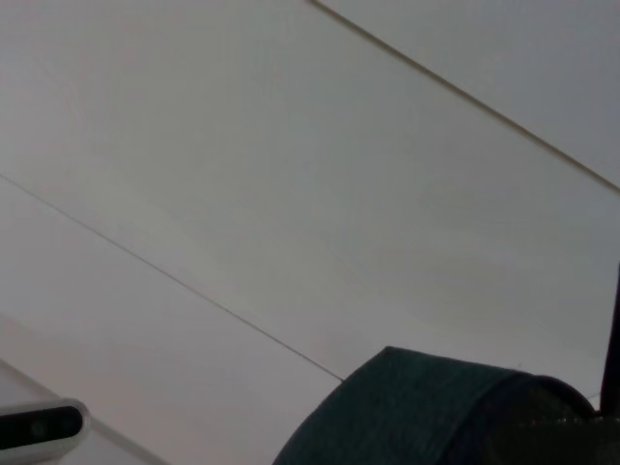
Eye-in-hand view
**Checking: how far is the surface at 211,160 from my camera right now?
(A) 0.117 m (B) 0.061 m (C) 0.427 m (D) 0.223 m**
C

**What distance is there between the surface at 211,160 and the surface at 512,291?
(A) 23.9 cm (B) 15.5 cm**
A

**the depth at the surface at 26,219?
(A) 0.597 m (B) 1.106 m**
A

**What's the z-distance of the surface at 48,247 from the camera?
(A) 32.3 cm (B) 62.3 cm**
B

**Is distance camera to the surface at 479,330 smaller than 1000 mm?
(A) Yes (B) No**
A

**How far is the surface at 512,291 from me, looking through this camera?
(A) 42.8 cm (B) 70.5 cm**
A

